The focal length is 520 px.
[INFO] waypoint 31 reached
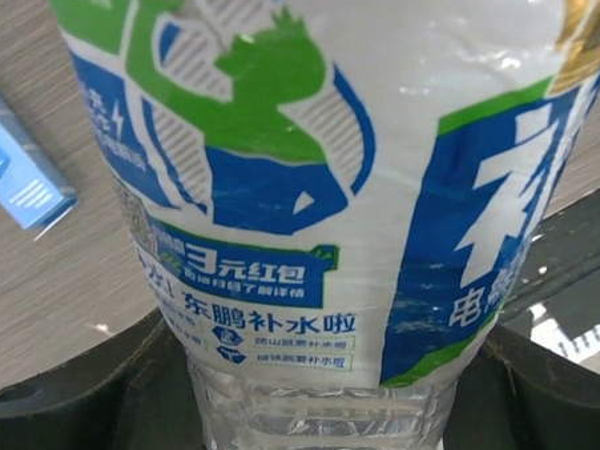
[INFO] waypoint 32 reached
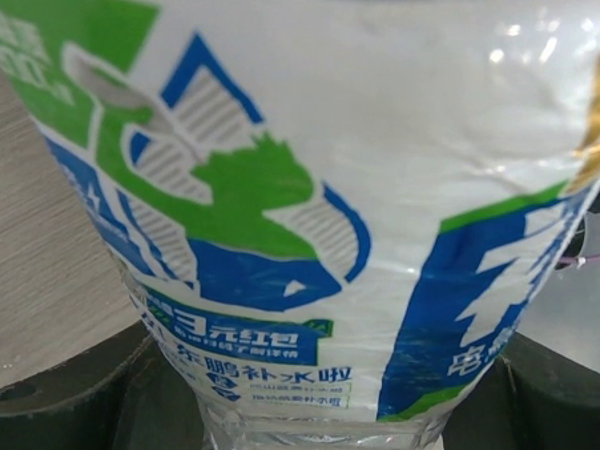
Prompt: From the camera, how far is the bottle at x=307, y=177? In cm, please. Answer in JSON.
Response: {"estimate_cm": 5.4}

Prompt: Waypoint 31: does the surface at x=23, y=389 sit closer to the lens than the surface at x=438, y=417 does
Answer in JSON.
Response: {"estimate": true}

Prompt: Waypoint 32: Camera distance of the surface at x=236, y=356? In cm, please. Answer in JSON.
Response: {"estimate_cm": 8.0}

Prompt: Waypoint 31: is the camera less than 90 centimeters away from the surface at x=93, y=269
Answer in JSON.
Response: {"estimate": true}

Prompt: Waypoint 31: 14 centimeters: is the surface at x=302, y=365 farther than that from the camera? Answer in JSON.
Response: {"estimate": false}

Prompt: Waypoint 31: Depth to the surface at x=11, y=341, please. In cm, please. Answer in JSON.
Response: {"estimate_cm": 42.0}

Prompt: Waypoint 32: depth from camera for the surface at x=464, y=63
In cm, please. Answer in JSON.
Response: {"estimate_cm": 4.5}

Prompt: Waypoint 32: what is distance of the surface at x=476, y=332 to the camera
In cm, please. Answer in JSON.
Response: {"estimate_cm": 7.4}

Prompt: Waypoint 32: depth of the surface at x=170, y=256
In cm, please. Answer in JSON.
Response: {"estimate_cm": 6.6}

